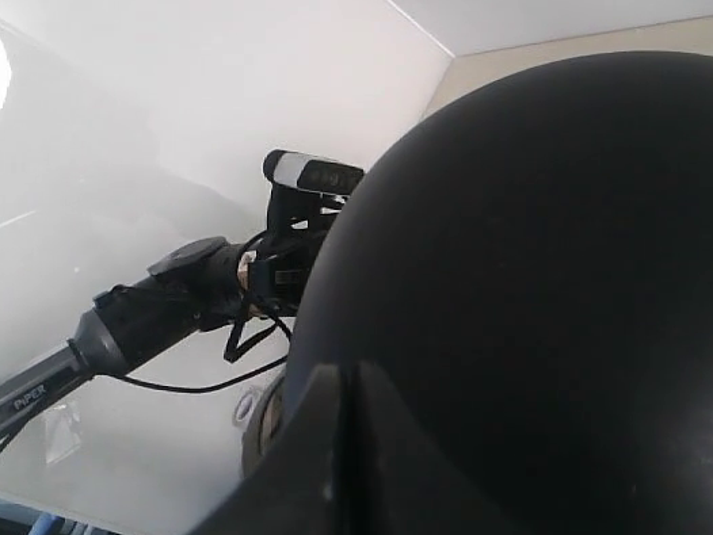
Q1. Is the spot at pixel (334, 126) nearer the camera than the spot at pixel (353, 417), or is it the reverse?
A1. spot at pixel (353, 417)

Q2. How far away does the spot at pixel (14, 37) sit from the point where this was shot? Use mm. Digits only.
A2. 690

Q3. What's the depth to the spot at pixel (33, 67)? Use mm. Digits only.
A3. 704

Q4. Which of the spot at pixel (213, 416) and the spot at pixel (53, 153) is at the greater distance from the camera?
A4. spot at pixel (213, 416)

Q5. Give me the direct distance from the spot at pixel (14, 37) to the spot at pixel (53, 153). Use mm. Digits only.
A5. 125

